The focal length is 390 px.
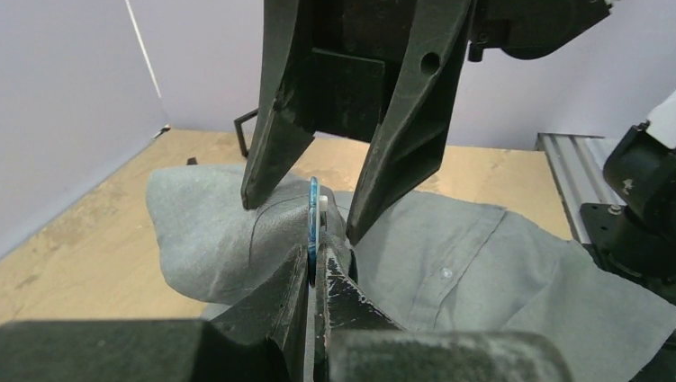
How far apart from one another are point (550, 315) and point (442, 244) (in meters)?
0.133

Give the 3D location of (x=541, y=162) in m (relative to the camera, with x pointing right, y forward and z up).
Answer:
(0.318, 0.604, 0.045)

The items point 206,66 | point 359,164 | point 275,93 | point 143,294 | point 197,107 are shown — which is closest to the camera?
point 275,93

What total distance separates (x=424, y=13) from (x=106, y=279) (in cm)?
46.6

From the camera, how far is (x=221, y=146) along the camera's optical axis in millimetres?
715

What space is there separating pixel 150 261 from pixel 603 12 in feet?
1.653

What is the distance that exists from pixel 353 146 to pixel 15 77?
50.1 centimetres

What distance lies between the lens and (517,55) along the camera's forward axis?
0.252 metres

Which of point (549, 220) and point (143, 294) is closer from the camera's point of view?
point (143, 294)

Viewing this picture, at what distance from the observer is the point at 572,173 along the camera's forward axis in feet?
1.842

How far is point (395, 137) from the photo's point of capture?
16.0 cm

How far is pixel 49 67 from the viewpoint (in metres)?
0.568

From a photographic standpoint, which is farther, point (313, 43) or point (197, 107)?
point (197, 107)

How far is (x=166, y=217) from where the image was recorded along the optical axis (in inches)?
8.94

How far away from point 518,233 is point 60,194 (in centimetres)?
66.9

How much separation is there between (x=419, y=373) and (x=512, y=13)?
0.801 ft

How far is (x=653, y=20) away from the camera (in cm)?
51.6

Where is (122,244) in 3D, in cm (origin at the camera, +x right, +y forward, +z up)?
(-28.5, 50.8, -7.0)

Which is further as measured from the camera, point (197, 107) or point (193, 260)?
point (197, 107)

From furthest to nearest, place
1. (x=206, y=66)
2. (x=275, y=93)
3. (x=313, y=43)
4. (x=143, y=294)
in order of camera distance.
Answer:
(x=206, y=66) > (x=143, y=294) > (x=313, y=43) > (x=275, y=93)

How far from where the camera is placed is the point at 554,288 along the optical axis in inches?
15.07

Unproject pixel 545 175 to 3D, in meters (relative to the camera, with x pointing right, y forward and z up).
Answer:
(0.308, 0.572, 0.023)

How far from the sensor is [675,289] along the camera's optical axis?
1.247ft
